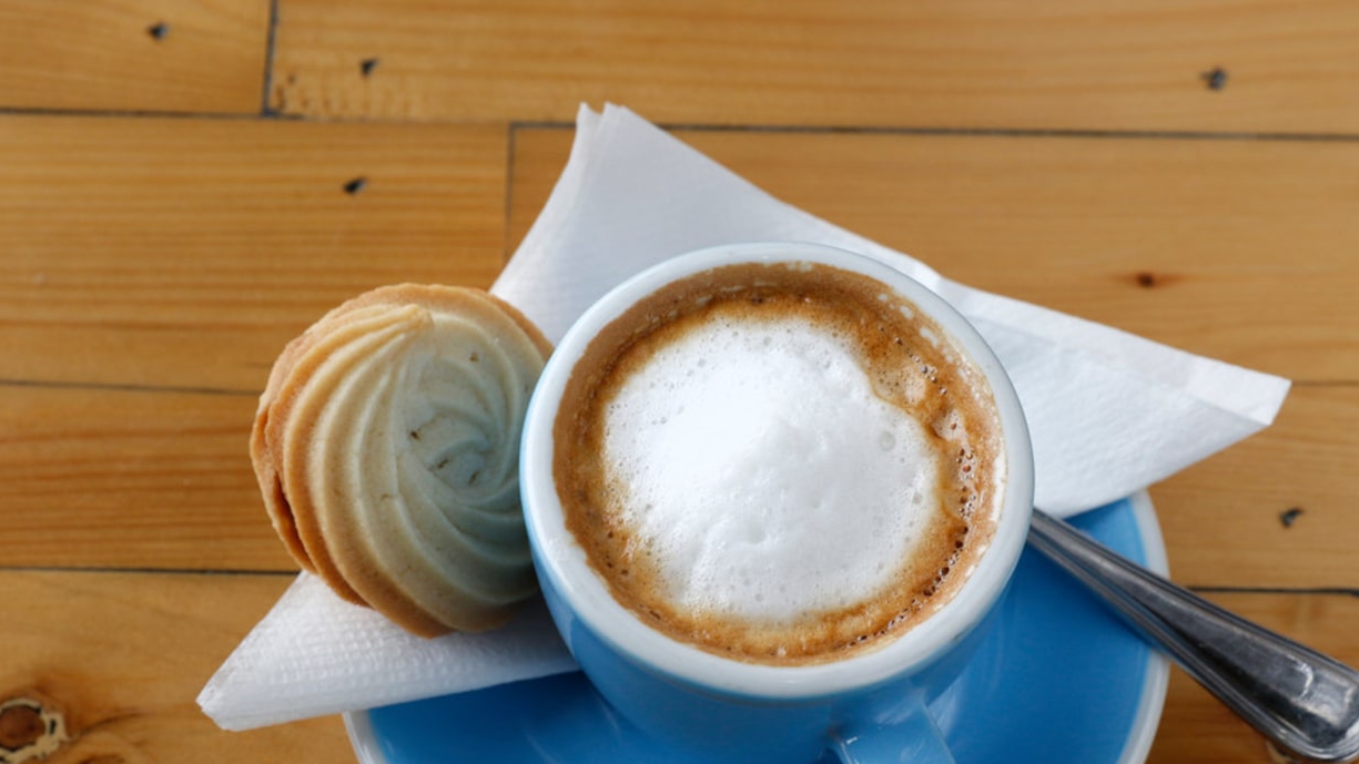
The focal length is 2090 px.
the swirl cookie at (405, 452) to the blue coffee cup at (800, 704) dist (mm):
74
the swirl cookie at (405, 452) span across (mm):
54
the blue coffee cup at (800, 704) distance to camera (mm):
297
the coffee cup at (786, 531) camera distance (mm):
305
